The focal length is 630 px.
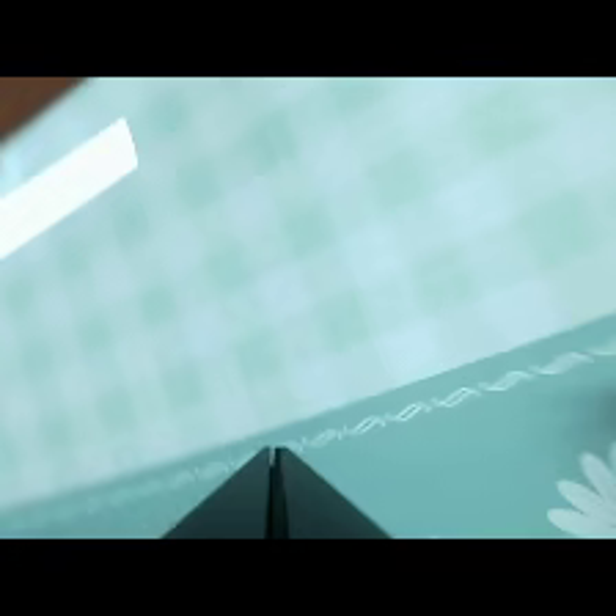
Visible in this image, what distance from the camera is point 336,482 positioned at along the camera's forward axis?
0.48m

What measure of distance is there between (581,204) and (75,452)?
0.46 m

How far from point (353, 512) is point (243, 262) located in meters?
0.39

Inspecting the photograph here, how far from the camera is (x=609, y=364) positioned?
39.9cm

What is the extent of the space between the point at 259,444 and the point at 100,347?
179mm

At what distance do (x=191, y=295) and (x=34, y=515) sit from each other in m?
0.28

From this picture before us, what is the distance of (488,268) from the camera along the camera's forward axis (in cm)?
43.3

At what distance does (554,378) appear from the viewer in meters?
0.41

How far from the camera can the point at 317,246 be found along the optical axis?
485 mm

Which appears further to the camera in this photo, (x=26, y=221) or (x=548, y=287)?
(x=26, y=221)

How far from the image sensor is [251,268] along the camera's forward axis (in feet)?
1.67

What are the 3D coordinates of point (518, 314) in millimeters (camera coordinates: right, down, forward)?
(169, -18, 424)

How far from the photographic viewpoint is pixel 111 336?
0.57m

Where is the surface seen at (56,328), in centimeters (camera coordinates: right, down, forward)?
(-20.1, -1.3, 60.1)

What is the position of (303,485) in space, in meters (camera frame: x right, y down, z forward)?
(0.009, 0.037, 0.161)

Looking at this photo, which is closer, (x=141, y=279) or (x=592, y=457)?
(x=592, y=457)

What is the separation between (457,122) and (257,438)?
0.917 feet

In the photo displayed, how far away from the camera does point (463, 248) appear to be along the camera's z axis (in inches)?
17.31

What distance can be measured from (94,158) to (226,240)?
0.547ft

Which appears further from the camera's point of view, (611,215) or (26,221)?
(26,221)

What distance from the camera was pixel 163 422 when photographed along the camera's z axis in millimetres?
546
